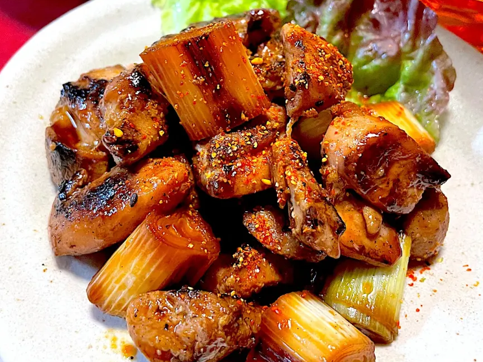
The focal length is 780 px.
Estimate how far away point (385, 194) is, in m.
0.224
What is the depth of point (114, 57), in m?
0.284
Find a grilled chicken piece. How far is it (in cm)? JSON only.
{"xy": [115, 204], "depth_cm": 21.8}
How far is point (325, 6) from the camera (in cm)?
30.1
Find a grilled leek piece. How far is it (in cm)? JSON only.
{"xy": [307, 359], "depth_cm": 20.0}
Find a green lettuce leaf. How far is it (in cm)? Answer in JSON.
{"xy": [372, 31], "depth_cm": 29.6}
